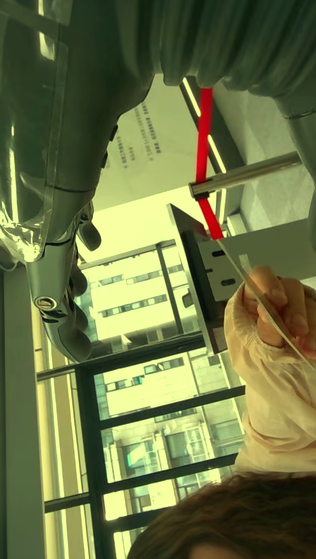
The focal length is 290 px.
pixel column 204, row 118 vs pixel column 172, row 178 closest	Pixel column 204, row 118
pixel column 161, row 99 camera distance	3.43m
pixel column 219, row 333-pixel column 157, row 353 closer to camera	Pixel column 219, row 333
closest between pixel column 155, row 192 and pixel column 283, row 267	Pixel column 283, row 267
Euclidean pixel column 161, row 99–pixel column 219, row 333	3.40m
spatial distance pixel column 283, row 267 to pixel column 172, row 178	2.40m
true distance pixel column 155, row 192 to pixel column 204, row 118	2.08m
